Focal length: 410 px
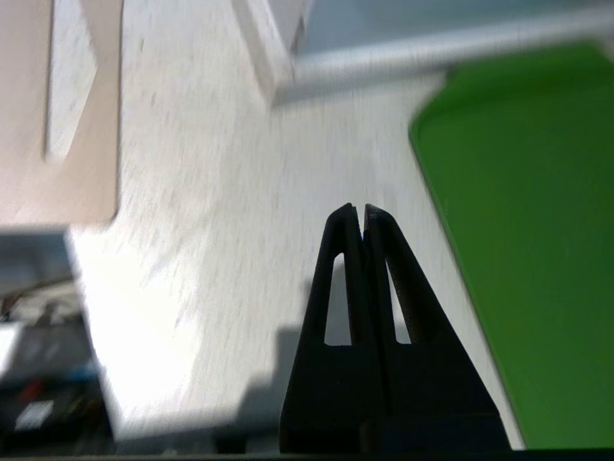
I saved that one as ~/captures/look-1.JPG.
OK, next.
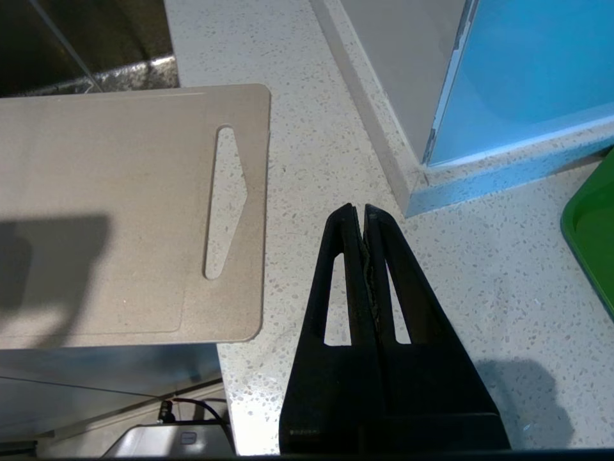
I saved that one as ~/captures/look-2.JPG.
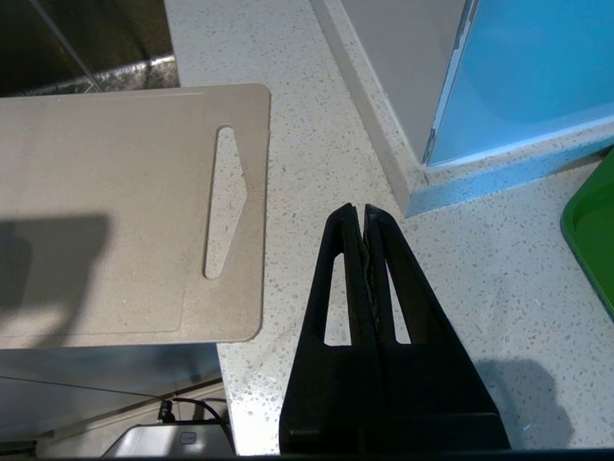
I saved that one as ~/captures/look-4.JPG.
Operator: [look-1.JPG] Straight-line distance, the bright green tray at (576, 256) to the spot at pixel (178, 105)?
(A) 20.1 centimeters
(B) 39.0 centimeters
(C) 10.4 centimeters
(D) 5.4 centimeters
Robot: (B) 39.0 centimeters
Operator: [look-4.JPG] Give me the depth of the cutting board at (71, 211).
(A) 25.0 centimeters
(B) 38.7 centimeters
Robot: (B) 38.7 centimeters
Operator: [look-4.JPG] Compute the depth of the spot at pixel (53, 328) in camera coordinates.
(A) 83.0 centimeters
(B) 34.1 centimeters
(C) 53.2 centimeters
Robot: (B) 34.1 centimeters
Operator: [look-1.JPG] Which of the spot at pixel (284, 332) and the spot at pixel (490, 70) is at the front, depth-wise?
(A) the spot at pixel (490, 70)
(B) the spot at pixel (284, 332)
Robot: (B) the spot at pixel (284, 332)
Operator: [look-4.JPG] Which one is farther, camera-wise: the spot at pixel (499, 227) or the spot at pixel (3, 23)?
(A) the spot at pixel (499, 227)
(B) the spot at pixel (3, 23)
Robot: (B) the spot at pixel (3, 23)
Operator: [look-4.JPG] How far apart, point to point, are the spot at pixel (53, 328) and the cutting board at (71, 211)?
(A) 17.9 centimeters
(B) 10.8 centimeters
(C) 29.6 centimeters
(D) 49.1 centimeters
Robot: (B) 10.8 centimeters
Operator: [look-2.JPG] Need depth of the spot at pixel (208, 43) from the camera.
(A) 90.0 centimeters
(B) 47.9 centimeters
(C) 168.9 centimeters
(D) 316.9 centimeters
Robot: (B) 47.9 centimeters
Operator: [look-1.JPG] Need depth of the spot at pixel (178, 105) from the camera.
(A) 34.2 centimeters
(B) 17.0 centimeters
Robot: (A) 34.2 centimeters
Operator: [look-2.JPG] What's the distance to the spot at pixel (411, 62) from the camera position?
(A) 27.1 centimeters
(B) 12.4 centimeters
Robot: (A) 27.1 centimeters
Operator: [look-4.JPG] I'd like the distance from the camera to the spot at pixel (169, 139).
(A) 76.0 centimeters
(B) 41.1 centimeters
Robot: (B) 41.1 centimeters
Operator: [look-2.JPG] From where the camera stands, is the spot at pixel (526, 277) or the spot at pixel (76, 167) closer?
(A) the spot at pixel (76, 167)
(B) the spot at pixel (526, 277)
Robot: (B) the spot at pixel (526, 277)
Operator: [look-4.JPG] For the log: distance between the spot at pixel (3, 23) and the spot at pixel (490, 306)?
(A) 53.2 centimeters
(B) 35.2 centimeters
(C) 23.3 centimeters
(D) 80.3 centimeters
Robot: (D) 80.3 centimeters
